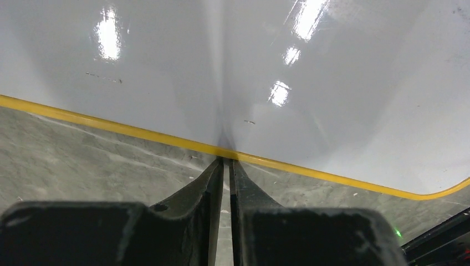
[request] Is the glossy whiteboard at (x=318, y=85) positioned to the left or right of the gripper in this frame?
[reply] right
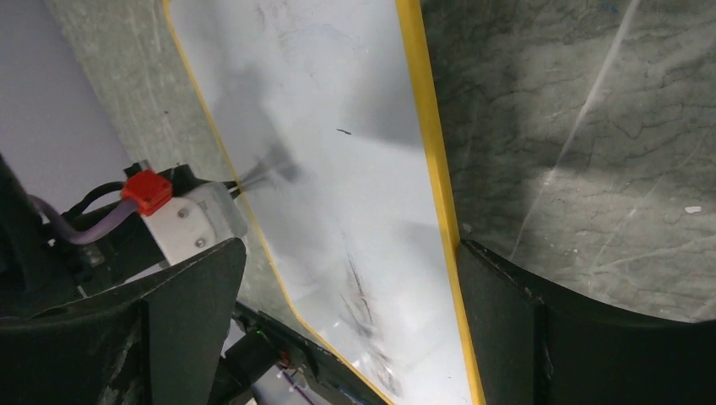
[request] Is the glossy whiteboard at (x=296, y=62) positioned to the left or right of the gripper in this frame?
[reply] left
